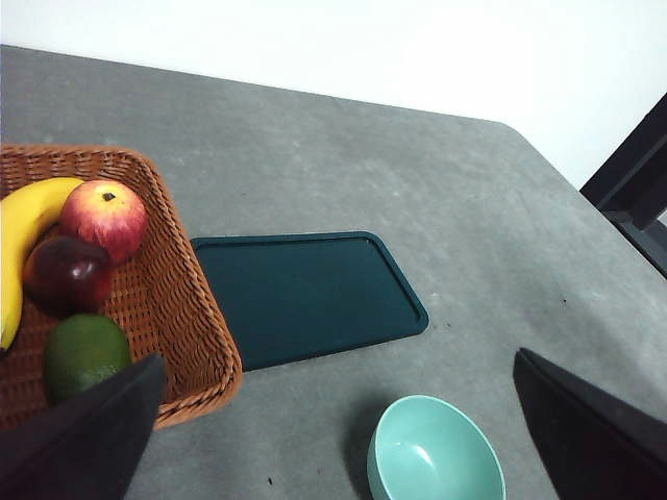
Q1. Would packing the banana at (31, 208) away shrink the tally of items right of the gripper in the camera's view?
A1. no

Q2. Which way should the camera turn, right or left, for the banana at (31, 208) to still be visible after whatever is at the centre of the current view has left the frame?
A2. left

